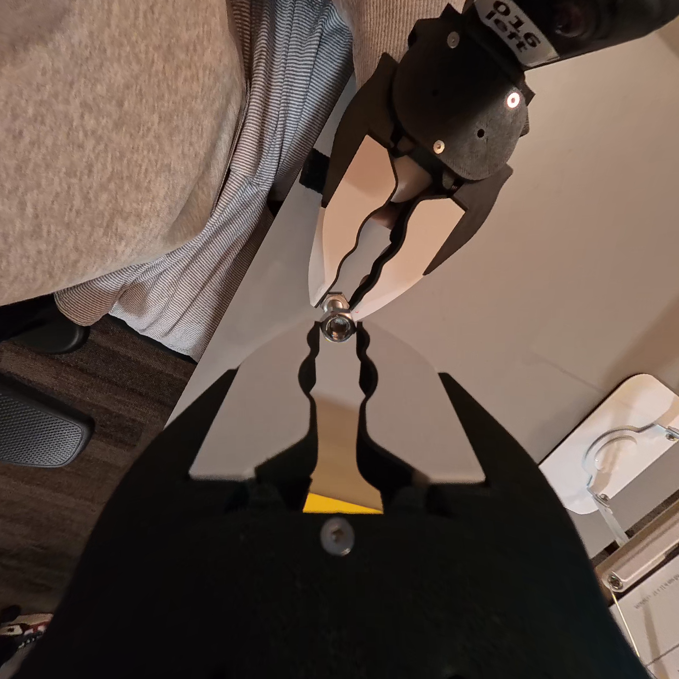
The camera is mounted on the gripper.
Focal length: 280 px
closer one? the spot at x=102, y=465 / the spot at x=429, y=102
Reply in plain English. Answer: I'd say the spot at x=429, y=102.
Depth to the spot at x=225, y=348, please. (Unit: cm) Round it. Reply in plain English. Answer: Depth: 31 cm.
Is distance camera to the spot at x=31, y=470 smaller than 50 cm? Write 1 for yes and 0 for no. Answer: 0
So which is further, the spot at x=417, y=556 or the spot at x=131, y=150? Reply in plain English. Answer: The spot at x=131, y=150 sits farther back.
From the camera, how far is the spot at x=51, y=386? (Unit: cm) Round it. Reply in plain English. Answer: About 109 cm from the camera.
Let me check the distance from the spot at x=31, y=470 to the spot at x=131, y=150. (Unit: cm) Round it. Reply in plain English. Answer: ~169 cm
